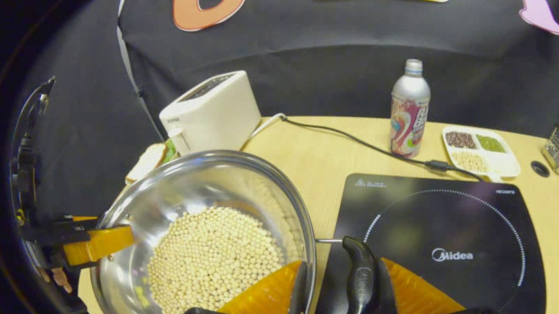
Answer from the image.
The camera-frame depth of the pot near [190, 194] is 27.1 centimetres.
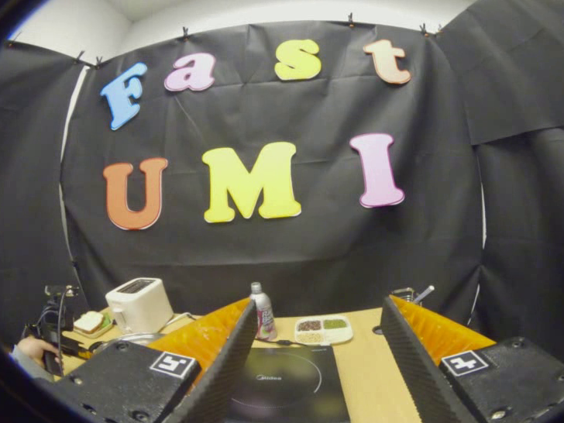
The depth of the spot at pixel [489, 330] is 65.9 centimetres.
